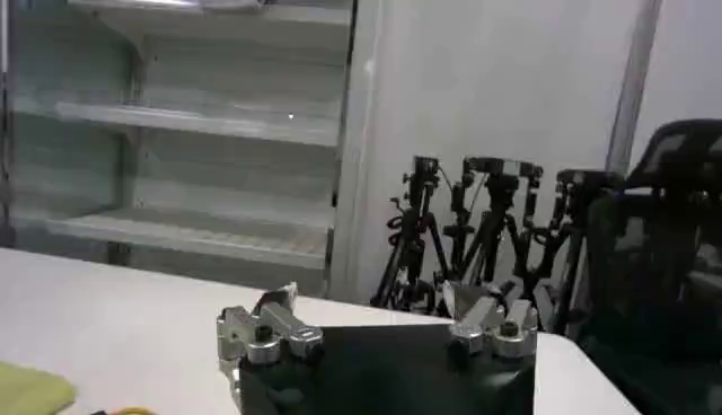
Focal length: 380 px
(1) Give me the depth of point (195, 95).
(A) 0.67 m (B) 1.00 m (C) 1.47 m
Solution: (C)
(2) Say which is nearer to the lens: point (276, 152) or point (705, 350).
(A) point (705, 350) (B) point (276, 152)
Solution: (A)
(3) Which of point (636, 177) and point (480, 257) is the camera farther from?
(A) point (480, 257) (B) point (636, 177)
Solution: (A)
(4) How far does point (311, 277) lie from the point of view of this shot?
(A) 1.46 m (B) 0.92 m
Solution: (A)
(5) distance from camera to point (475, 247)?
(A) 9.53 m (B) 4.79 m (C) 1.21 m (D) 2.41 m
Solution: (C)
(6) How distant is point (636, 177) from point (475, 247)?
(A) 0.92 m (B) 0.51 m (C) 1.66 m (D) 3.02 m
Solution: (B)
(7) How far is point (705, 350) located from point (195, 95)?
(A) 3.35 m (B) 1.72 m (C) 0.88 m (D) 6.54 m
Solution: (B)
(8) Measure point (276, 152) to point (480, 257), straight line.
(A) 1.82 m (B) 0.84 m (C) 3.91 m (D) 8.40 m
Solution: (B)
